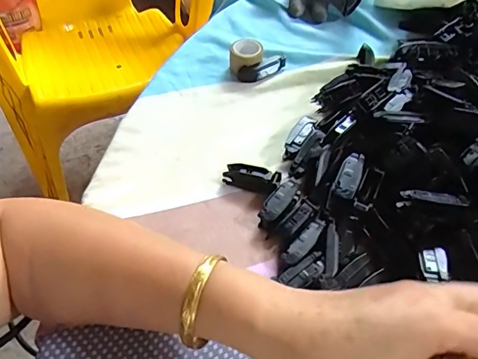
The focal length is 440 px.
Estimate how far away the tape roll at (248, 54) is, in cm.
46.8
